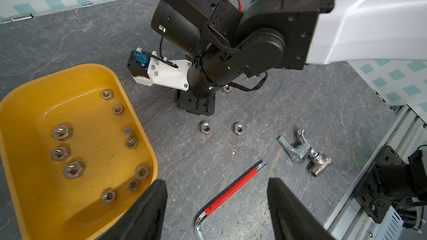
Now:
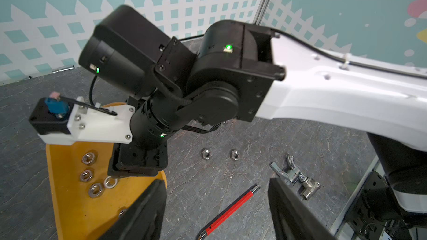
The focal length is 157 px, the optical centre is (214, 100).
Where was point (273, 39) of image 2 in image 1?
moved
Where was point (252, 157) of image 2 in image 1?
[257, 130]
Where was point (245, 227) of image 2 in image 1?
[248, 206]
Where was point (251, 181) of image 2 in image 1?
[255, 157]
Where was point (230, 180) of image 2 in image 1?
[233, 156]
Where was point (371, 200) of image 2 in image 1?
[382, 176]
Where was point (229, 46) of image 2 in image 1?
moved
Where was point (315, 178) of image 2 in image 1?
[325, 153]
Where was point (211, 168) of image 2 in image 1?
[211, 143]
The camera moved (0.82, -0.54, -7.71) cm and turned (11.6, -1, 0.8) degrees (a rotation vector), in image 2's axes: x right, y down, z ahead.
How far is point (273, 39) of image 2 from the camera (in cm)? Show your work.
Same point in image 1: it moved, so can't triangulate
Estimated depth ≈ 14.1 cm
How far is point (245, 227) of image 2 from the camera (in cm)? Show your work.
Same point in image 1: (248, 206)
Lens distortion: small, but non-square pixels can throw off triangulation
Estimated depth ≈ 33.9 cm
